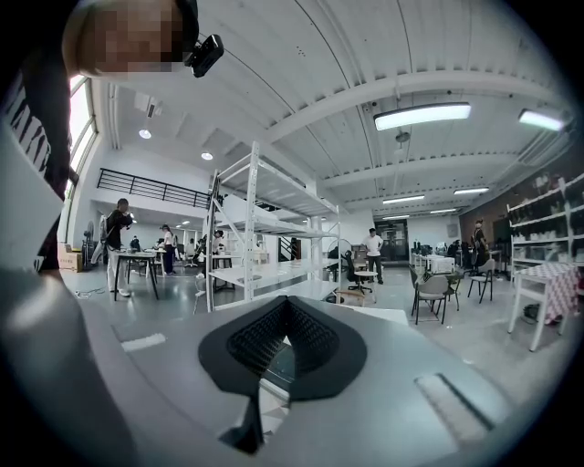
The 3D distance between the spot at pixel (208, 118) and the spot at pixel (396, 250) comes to 20.5 ft.
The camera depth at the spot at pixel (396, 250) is 14.7 ft.
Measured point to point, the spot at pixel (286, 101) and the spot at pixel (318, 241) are 7.3 ft apart.
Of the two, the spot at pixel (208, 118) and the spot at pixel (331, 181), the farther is the spot at pixel (331, 181).
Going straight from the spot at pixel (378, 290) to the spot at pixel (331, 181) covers 9.7 ft.
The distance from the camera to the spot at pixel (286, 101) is 4.2 ft.
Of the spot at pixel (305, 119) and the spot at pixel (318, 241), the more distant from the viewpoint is the spot at pixel (318, 241).
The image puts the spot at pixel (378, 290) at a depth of 9.7 ft.
